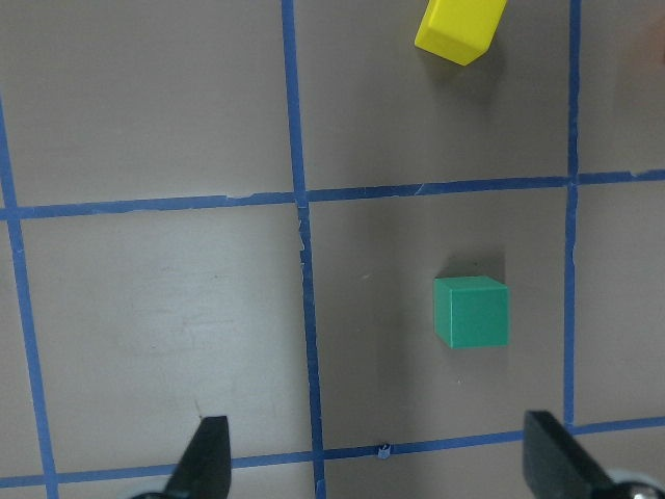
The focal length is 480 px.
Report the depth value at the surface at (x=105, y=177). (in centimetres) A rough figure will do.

40 cm.

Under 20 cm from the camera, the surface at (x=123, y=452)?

nope

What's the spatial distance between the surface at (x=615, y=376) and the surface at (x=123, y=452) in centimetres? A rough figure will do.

Best guess: 46 cm.

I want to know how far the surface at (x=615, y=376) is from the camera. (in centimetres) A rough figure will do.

I'd say 46 cm.

